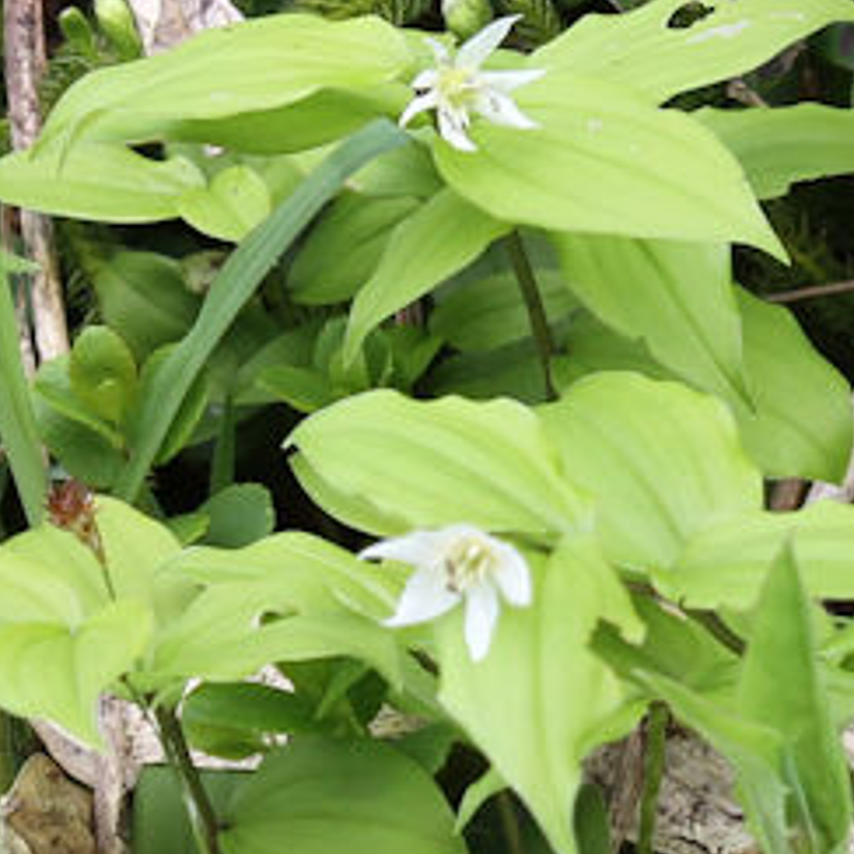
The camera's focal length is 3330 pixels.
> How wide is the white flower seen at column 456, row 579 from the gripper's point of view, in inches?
1.0
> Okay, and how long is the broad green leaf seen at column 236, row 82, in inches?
2.5
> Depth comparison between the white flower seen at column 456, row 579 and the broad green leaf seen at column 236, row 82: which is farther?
broad green leaf
